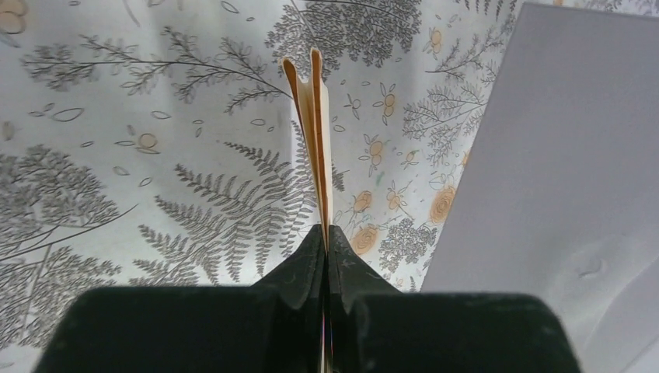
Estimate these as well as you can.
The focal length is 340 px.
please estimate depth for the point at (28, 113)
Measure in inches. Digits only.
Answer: 5.3
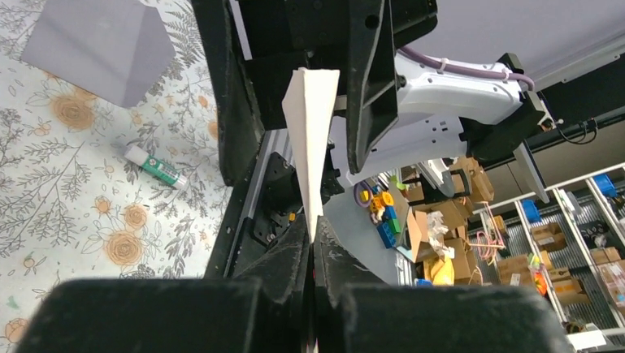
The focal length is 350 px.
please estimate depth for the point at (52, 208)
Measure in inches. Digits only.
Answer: 14.0
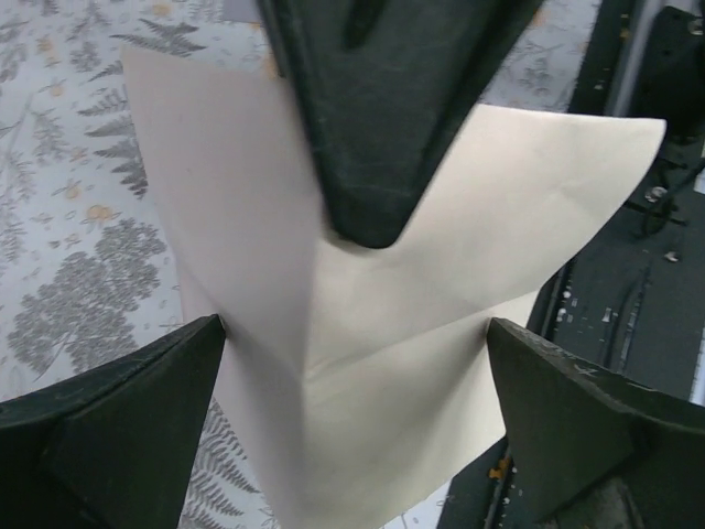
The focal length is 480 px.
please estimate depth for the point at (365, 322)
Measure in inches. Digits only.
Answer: 4.4
